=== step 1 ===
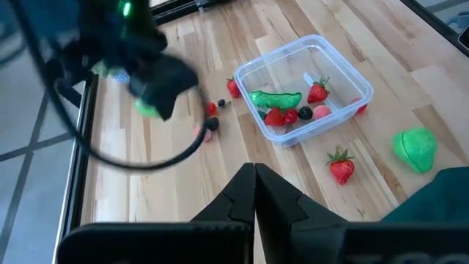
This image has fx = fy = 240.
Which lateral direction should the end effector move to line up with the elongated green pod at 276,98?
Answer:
right
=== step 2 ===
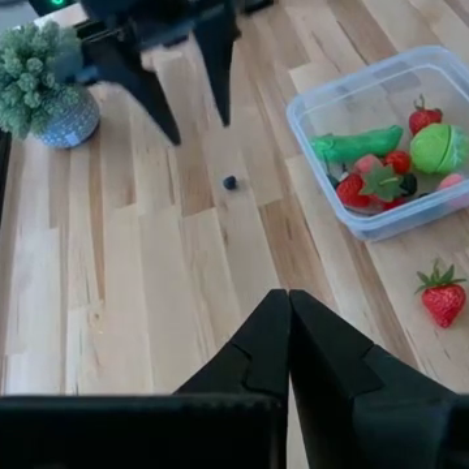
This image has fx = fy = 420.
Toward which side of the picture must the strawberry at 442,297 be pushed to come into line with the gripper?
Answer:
left
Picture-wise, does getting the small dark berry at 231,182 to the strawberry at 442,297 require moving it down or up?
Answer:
down
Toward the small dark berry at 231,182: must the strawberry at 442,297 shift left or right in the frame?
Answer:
left
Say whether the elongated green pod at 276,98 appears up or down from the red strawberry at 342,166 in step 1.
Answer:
up
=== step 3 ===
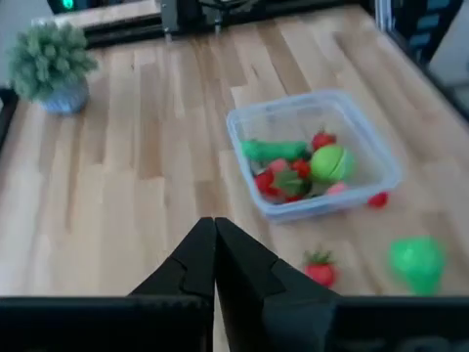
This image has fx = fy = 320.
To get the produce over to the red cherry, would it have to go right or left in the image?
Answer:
right
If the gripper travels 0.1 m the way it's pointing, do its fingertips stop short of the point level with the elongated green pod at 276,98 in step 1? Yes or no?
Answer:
yes
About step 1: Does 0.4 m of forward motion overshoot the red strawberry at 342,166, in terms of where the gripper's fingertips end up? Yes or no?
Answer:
yes
